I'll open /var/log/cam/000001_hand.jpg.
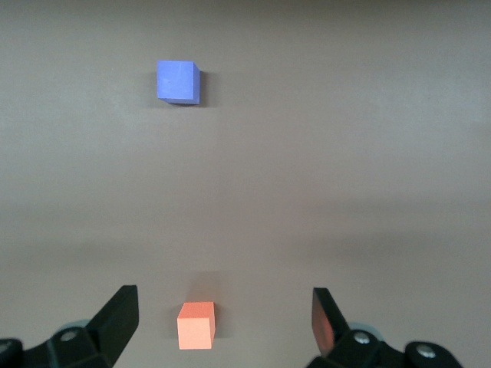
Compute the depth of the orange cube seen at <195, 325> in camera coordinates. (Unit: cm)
54.8 cm
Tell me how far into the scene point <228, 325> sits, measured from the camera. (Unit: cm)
60.9 cm
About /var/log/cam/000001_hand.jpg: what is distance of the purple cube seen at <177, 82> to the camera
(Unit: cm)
48.3 cm
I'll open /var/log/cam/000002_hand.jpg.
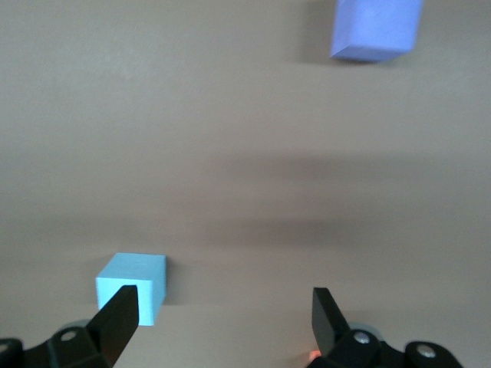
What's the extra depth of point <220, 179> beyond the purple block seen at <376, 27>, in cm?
9.1 cm
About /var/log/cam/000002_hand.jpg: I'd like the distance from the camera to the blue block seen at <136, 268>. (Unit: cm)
34.7 cm
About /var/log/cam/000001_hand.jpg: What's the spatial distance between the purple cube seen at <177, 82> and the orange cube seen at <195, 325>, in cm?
43.2 cm
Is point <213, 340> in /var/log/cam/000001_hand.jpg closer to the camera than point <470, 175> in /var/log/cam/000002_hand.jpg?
no
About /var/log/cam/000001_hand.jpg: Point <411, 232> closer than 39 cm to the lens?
no
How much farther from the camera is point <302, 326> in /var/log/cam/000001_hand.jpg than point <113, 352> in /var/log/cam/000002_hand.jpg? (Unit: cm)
48.4 cm
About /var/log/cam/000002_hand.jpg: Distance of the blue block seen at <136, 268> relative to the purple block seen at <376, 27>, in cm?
35.4 cm
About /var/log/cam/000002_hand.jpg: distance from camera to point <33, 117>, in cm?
33.3 cm
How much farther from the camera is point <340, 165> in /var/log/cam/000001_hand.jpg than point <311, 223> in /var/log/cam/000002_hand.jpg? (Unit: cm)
18.3 cm
